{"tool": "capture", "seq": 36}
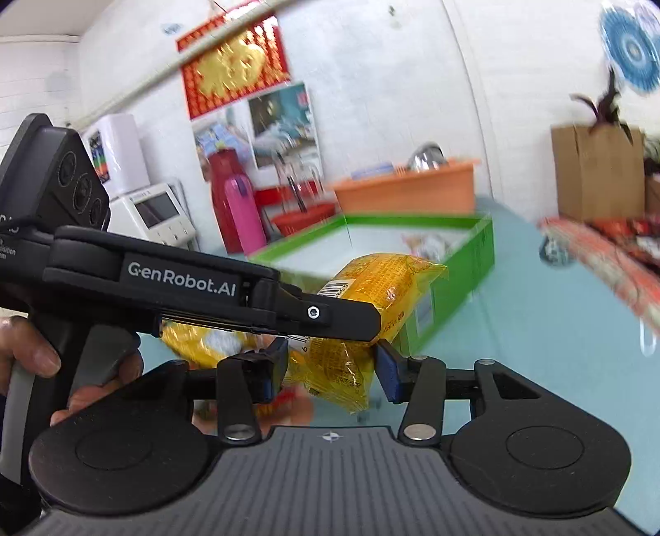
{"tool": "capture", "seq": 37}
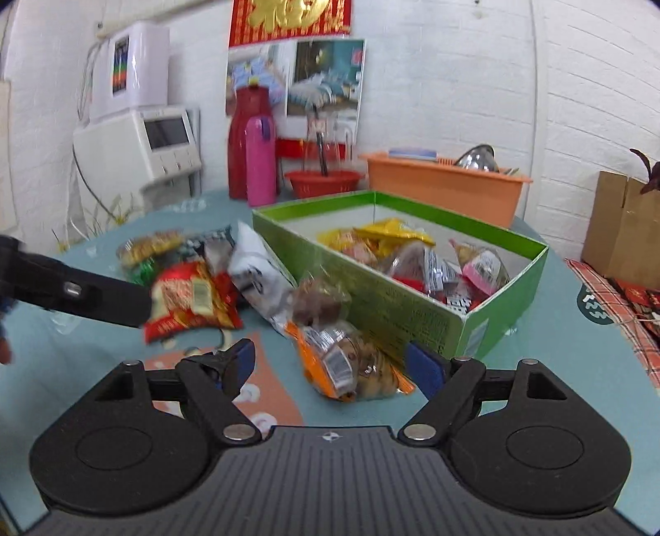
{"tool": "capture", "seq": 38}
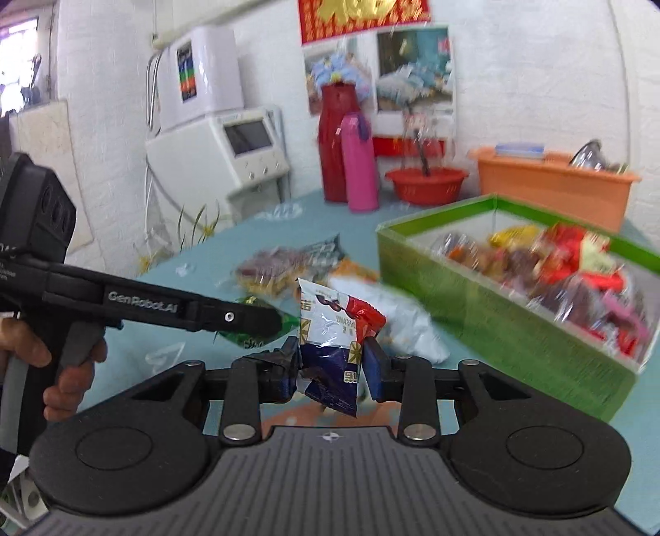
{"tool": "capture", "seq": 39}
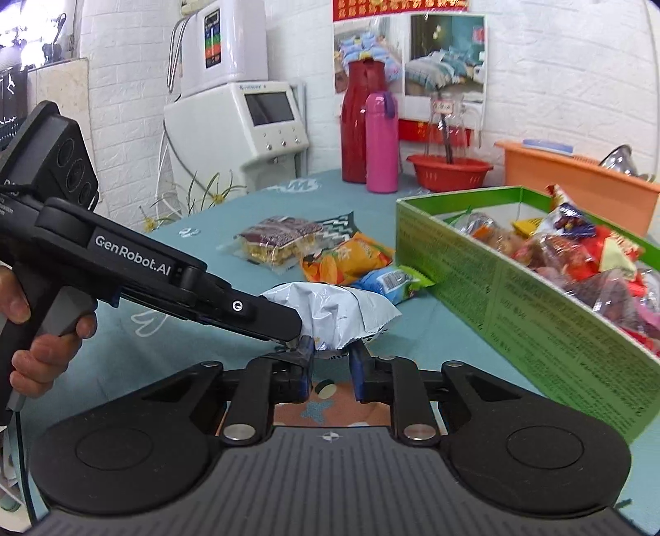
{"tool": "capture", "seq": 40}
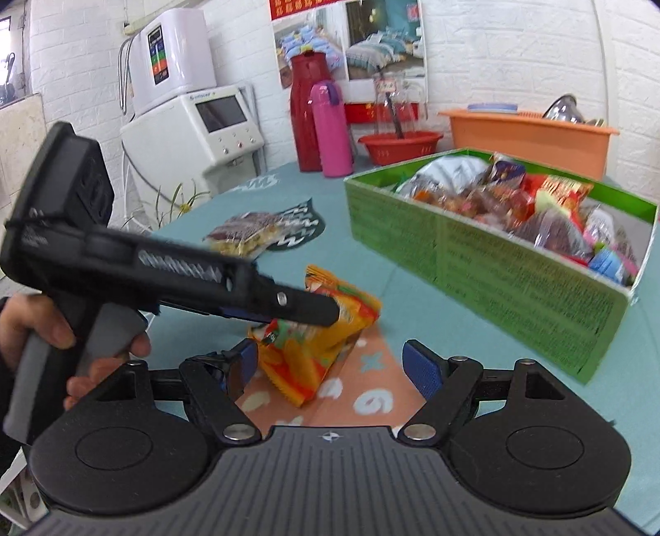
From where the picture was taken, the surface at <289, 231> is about fifteen inches away.
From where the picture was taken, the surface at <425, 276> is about ten inches away.
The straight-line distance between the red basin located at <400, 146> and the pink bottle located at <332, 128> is five inches.
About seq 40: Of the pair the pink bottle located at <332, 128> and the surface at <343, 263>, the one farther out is the pink bottle located at <332, 128>.
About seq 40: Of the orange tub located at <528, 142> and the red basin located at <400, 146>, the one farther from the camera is the red basin.
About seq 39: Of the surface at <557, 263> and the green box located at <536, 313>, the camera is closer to the green box located at <536, 313>.
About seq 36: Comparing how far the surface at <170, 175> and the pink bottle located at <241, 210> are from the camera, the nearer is the pink bottle located at <241, 210>.
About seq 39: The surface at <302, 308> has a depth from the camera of five inches.
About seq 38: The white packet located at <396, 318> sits nine inches from the camera.
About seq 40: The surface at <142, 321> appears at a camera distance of six inches.
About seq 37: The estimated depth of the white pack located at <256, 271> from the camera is nine inches.
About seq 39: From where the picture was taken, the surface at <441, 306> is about ten inches away.
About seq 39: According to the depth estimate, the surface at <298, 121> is thirty-two inches from the camera.
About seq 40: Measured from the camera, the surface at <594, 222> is seven inches away.
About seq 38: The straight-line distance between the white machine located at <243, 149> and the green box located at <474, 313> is twenty-nine inches.
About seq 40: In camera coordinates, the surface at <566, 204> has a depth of eight inches.
